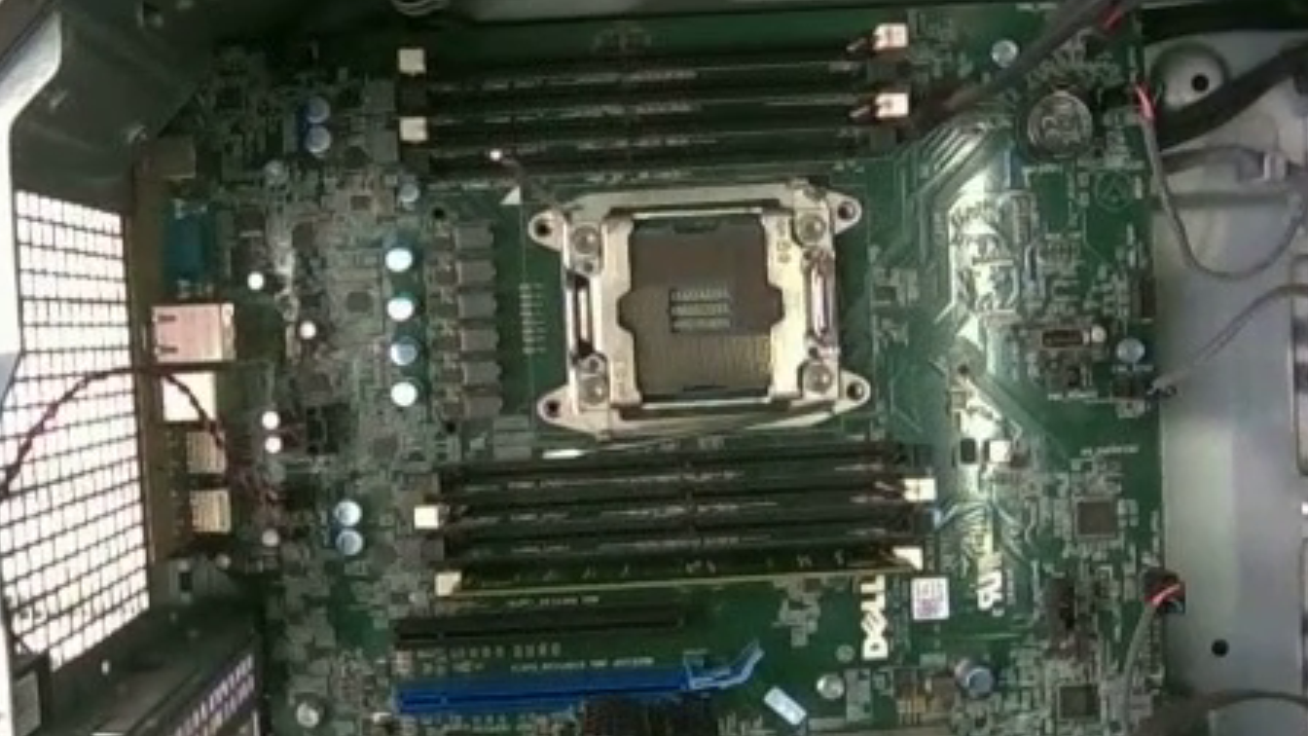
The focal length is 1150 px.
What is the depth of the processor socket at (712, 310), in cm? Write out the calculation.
Real size ≈ 8.3 cm
Edges: (569, 317), (837, 304)
Size in pixels = sqrt((837 - 569)^2 + (317 - 304)^2) = 268 px
Distance from the camera = focal length * real size / size in pixels = 1150 * 8.3 / 268 = 35.6 cm
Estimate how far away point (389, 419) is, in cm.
36.1
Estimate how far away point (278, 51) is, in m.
0.36
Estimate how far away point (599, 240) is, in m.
0.35
